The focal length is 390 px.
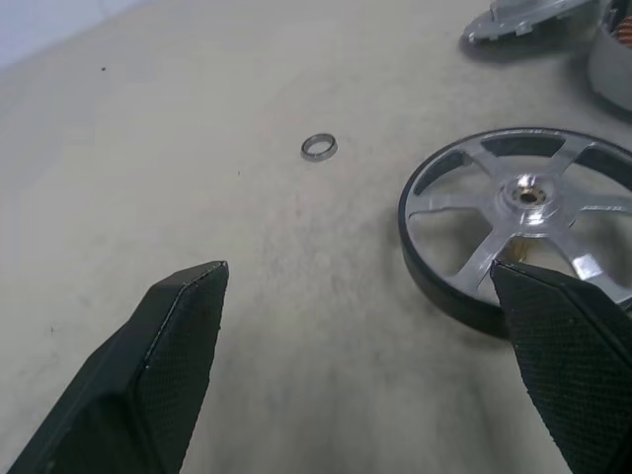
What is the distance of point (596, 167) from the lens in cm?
13.7

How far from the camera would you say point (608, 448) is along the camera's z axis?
0.199ft

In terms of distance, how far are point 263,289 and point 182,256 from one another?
5.2cm

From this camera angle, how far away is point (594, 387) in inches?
2.50

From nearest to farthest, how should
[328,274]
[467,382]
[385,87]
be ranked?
[467,382] < [328,274] < [385,87]

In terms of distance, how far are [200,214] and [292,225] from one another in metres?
0.06

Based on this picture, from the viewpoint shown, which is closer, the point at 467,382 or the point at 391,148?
the point at 467,382

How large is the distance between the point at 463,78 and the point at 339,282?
0.493ft

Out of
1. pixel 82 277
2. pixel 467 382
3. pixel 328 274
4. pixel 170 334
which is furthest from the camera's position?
pixel 82 277

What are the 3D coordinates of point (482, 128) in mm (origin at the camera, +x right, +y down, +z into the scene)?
(83, -55, 193)

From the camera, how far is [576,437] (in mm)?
68

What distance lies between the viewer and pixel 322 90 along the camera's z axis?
0.26m

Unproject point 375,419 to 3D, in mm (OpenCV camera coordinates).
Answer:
(19, 56, 122)

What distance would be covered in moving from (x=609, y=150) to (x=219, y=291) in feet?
0.44

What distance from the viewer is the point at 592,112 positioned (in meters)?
0.18

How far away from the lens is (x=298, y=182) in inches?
8.09

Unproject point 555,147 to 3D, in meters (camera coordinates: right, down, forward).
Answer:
(0.089, -0.034, 0.144)

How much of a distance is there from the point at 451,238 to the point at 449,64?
139 mm

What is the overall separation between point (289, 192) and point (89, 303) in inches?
4.36

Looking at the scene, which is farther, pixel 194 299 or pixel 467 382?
pixel 467 382

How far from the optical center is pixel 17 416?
15.4 centimetres

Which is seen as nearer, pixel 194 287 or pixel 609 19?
pixel 194 287

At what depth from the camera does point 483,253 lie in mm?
117
